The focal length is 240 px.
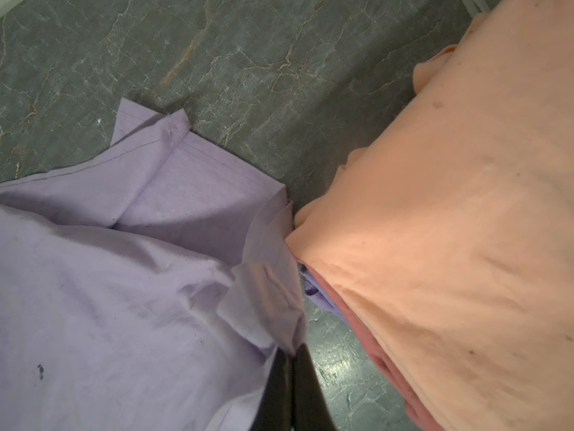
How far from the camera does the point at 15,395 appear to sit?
0.925 ft

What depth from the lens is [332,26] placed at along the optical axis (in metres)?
0.237

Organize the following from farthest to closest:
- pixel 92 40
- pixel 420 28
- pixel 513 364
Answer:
pixel 92 40 > pixel 420 28 > pixel 513 364

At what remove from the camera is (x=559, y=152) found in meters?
0.133

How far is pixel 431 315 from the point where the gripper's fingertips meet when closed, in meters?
0.102

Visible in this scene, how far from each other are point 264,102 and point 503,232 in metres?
0.218

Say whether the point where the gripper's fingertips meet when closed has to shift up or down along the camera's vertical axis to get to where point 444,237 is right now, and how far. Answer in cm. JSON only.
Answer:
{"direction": "up", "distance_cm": 3.9}

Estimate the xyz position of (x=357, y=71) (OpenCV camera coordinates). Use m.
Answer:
(0.069, -0.132, 0.234)

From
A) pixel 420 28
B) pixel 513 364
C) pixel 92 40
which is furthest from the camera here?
pixel 92 40

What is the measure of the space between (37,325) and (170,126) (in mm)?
257

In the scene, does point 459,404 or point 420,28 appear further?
point 420,28

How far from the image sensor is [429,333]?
146 millimetres

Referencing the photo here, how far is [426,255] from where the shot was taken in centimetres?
14.3

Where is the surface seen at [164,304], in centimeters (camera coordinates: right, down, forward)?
(-12.4, 8.5, 25.0)

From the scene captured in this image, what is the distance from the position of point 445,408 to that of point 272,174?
0.211m

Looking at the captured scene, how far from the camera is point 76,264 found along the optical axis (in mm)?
260

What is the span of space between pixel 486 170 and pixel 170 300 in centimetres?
27.9

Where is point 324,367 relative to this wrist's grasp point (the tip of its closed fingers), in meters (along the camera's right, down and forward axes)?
(0.035, 0.091, 0.144)

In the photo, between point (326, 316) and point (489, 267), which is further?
point (326, 316)

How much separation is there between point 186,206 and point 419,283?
22.3 centimetres

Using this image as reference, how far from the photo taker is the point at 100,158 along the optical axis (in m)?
0.268

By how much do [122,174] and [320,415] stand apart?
28.6 centimetres

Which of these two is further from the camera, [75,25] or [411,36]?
[75,25]

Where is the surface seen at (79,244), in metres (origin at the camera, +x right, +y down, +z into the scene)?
(-0.211, 0.027, 0.252)

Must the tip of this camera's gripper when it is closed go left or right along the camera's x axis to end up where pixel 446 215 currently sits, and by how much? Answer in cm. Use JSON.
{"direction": "right", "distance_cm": 9.1}

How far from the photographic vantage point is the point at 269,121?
245 millimetres

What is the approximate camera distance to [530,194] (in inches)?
5.20
